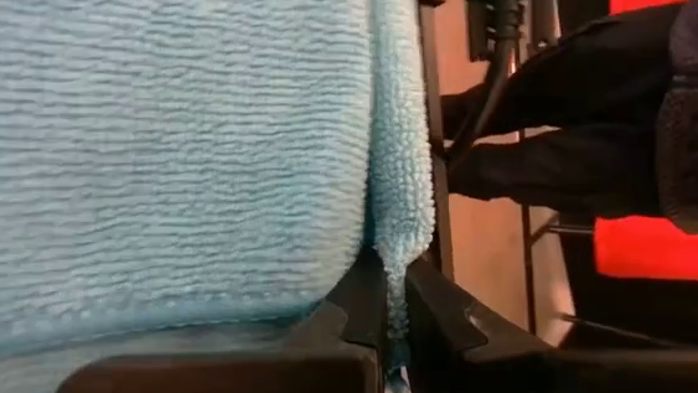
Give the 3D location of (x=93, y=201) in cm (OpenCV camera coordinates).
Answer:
(-4.7, 0.1, 7.4)

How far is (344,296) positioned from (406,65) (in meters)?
0.060

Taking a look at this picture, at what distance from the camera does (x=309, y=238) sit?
91 millimetres

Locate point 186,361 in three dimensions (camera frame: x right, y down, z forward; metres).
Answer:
(-0.014, 0.015, 0.035)

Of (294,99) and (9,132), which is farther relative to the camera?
(294,99)

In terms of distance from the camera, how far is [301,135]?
90 mm

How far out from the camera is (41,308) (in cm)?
7.0

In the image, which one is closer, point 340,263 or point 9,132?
point 9,132

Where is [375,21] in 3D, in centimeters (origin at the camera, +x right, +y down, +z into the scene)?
(0.7, -4.4, 10.1)

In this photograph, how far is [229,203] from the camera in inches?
3.36

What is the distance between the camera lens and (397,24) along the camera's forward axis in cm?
10.1

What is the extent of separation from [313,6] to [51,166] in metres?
0.060

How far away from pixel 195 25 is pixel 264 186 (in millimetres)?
35

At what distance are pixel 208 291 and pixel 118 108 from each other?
0.040m

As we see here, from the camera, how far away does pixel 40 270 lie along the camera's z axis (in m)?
0.070

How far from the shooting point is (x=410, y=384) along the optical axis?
85 millimetres

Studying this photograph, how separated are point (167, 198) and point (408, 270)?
0.053 metres

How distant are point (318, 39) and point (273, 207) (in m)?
0.039

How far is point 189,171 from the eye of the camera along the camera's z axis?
8.1 centimetres

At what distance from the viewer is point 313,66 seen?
0.091 meters
